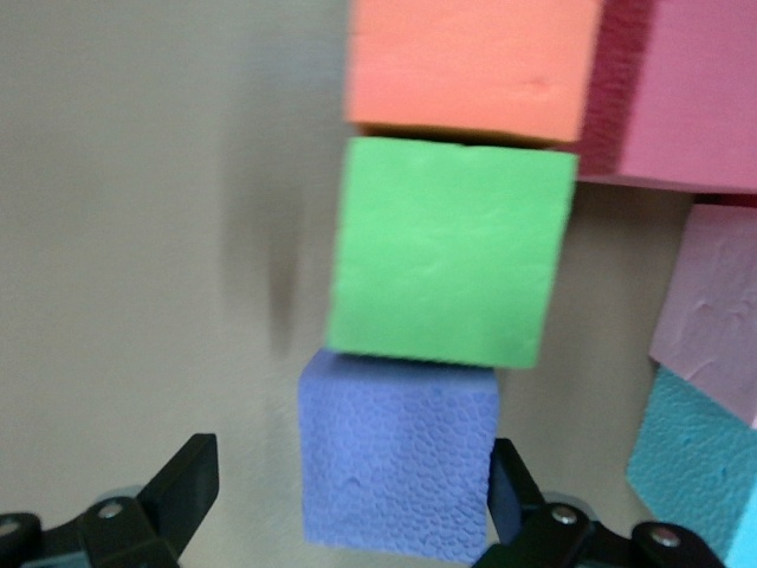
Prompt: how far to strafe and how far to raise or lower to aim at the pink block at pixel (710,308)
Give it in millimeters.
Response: right 124 millimetres, up 56 millimetres

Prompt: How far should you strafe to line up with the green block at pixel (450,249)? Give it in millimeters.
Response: right 28 millimetres

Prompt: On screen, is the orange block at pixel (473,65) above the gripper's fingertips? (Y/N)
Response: Y

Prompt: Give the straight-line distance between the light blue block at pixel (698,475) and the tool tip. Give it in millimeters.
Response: approx. 122 millimetres

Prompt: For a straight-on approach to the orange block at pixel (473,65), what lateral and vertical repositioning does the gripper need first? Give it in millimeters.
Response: right 33 millimetres, up 121 millimetres

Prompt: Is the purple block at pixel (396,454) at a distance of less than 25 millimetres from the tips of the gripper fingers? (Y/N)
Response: N

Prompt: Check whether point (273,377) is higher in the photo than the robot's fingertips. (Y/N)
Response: Y

